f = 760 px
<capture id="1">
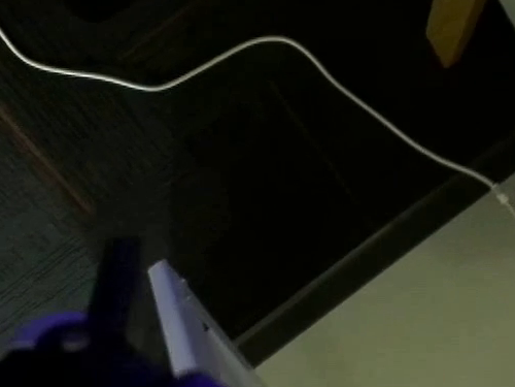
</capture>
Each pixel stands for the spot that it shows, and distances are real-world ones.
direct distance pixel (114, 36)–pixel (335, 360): 0.71 metres
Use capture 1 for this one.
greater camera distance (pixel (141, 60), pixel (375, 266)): pixel (375, 266)
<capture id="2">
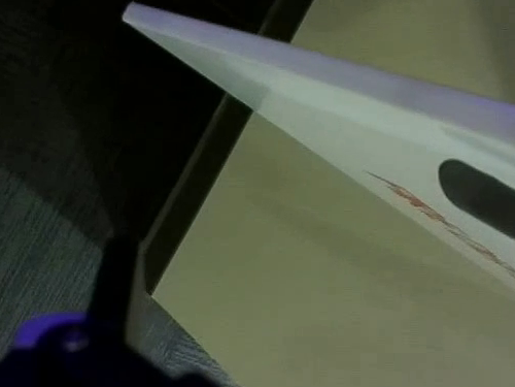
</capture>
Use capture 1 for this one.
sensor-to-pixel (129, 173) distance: 1.40 metres
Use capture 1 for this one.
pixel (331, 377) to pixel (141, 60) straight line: 0.66 metres
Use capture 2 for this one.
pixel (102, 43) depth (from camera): 1.40 metres
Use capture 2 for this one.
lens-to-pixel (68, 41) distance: 1.36 metres
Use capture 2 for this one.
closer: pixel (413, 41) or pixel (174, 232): pixel (413, 41)
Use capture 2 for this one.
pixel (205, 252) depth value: 1.51 metres
